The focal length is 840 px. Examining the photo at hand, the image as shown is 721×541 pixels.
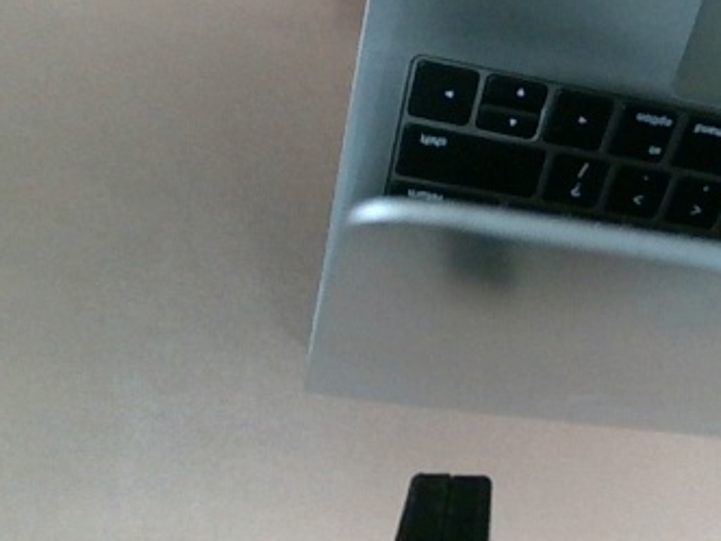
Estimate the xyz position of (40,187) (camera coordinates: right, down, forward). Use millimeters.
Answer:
(-88, -24, 251)

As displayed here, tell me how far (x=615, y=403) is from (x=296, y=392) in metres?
0.109

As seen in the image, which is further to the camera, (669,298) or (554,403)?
(554,403)

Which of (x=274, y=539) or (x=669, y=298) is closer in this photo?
(x=669, y=298)

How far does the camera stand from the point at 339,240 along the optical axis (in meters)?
0.251

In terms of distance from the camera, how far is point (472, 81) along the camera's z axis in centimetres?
21.9

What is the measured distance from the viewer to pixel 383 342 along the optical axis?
10.72 inches

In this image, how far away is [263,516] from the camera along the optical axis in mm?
329

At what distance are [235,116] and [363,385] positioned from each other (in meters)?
0.100

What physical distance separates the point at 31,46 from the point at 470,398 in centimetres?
16.8

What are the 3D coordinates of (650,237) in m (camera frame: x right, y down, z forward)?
(0.087, -0.010, 0.245)

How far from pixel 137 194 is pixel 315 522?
0.149 m

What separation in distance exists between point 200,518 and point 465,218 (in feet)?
0.533

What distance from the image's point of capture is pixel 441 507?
14.8 centimetres

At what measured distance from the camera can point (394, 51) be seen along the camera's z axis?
0.216 meters

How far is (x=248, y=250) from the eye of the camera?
26.1 centimetres

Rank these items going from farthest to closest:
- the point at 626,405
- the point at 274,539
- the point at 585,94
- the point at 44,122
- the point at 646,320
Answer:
the point at 274,539, the point at 626,405, the point at 646,320, the point at 44,122, the point at 585,94

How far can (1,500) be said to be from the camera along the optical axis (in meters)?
0.327

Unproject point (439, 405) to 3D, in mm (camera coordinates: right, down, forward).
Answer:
(28, 45, 289)

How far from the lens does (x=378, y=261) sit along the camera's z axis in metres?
0.254

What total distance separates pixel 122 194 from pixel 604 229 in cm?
13.9

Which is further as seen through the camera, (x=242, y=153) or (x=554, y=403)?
(x=554, y=403)

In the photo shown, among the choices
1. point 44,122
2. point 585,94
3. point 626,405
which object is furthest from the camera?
point 626,405
